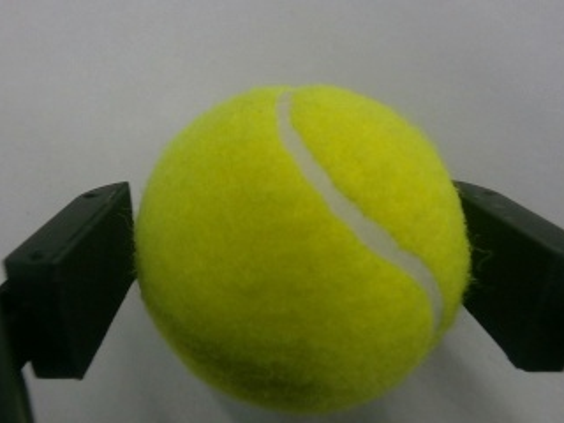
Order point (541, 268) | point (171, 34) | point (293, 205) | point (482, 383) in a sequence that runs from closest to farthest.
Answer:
1. point (293, 205)
2. point (541, 268)
3. point (482, 383)
4. point (171, 34)

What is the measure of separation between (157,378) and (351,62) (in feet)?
0.38

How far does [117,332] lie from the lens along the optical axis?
4.40 inches

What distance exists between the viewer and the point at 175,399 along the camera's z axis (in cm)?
10.9

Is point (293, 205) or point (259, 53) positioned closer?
point (293, 205)

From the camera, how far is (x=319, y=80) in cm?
12.8

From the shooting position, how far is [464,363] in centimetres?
11.2

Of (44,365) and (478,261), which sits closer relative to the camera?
(44,365)

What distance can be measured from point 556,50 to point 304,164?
0.421ft

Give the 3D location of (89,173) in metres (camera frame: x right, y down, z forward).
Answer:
(-0.063, -0.012, 0.121)

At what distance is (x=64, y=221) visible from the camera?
0.07 m

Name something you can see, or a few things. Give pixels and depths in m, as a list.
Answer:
- tennis ball [302,247]: 0.048 m

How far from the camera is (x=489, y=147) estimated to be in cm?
12.4

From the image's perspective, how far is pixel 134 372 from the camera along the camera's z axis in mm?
110

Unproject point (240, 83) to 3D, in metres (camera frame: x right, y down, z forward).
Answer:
(-0.014, -0.043, 0.128)

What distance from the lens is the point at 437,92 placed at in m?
0.13

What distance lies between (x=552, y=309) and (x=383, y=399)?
56 millimetres

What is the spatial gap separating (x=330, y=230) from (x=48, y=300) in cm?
4.8
